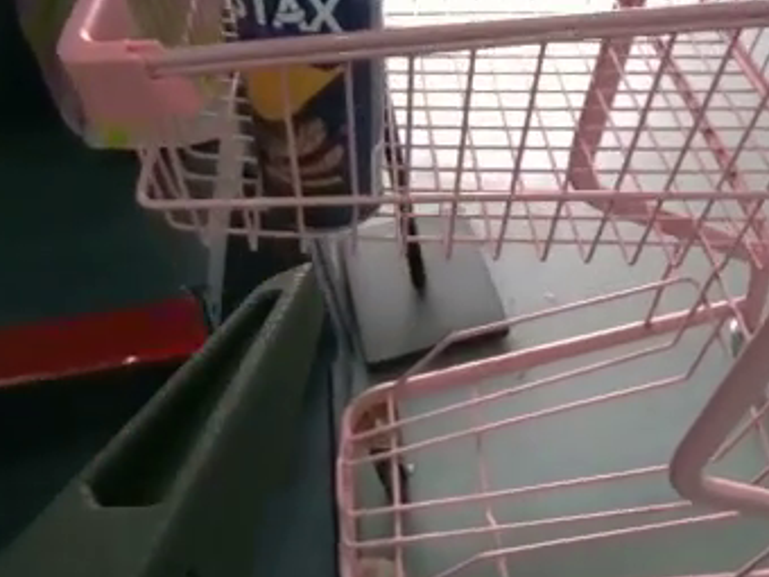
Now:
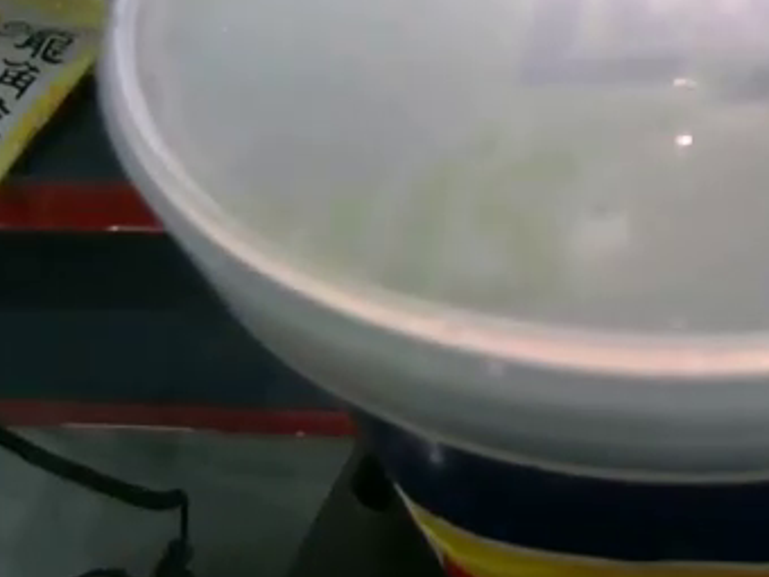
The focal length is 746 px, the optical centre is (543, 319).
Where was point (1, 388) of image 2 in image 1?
out of view
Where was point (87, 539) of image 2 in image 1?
out of view
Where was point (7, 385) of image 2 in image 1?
out of view
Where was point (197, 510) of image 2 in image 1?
out of view
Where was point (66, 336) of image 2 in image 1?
out of view
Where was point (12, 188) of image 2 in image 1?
out of view
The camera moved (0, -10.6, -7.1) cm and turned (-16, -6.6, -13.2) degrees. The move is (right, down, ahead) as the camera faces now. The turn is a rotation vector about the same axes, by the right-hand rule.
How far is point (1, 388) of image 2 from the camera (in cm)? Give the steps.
Match in image 1: out of view, so can't triangulate
Depth ≈ 92.2 cm
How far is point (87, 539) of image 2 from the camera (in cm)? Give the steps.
Match in image 1: out of view, so can't triangulate
Depth ≈ 93.7 cm
